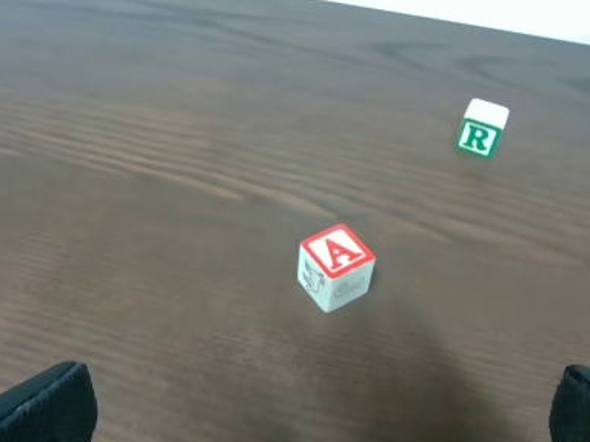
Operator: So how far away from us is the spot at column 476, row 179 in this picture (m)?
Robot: 0.361 m.
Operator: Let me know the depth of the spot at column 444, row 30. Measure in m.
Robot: 0.543 m.
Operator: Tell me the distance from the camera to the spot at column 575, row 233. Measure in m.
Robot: 0.325 m.
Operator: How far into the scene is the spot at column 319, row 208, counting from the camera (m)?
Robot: 0.330 m.
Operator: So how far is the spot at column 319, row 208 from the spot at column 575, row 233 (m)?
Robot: 0.172 m.
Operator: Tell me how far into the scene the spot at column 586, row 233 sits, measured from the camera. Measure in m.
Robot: 0.325 m.
